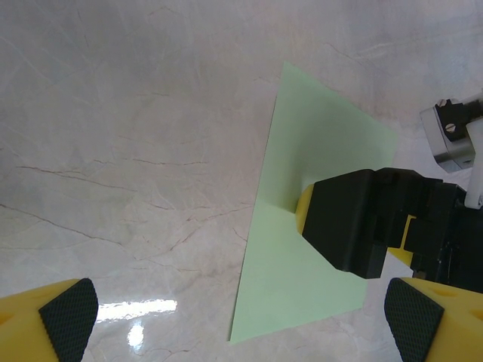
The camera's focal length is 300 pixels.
quick check: the green paper at x=322, y=139 left or right of the tool tip
Should be right.
Let me know the depth of the green paper at x=322, y=139.
I'd say 0.24 m.
